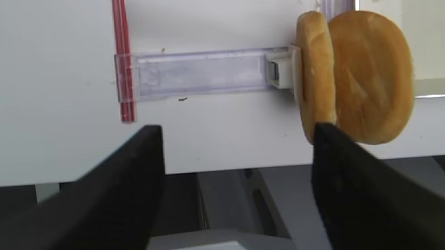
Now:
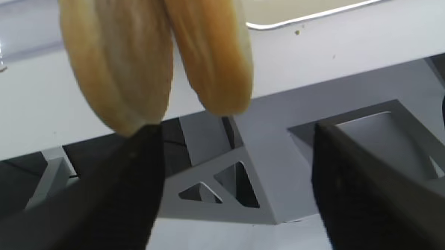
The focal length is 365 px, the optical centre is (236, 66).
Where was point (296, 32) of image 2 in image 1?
hidden
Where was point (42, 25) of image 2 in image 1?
[224, 71]
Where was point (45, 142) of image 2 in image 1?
[190, 165]
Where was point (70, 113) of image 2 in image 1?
[216, 143]
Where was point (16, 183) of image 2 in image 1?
out of view
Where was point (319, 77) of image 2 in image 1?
[407, 153]
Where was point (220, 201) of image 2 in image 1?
out of view
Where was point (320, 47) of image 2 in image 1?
[411, 127]
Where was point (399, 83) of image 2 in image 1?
hidden
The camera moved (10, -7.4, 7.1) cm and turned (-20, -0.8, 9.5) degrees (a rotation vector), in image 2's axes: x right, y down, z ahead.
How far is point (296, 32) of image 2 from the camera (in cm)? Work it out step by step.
In image 1: hidden, so can't triangulate
Depth by eye ≈ 24.3 cm
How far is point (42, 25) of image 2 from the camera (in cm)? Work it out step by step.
In image 1: (224, 71)
Lens distortion: small
With the camera's turn undone = (224, 71) rotated by (20, 0.8, -9.5) degrees = (219, -59)
Disparity in x = 219 - 42 = 177 px
Pixels from centre = 219 - 236 = -17 px
Depth = (focal length * move right - pixels from centre * move ahead) / disparity = (365 * 10 - (-17) * 7.1) / 177 = (3650 - (-120.7)) / 177 = 3770.7 / 177 = 21.3 cm
